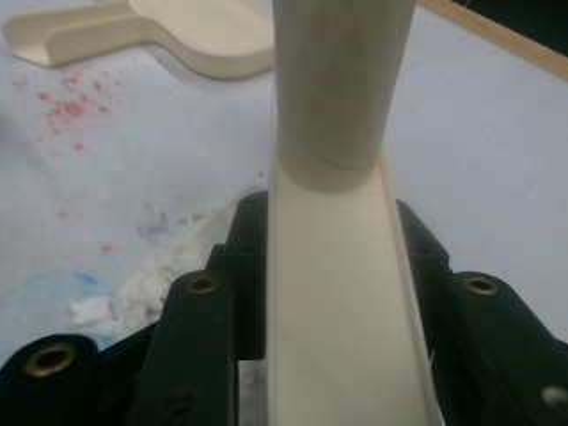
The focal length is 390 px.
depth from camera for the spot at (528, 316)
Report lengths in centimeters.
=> 6 cm
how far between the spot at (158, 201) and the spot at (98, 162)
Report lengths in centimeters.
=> 4 cm
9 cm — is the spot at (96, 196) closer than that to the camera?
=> no
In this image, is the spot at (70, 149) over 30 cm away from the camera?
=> no
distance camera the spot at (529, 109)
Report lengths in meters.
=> 0.28 m
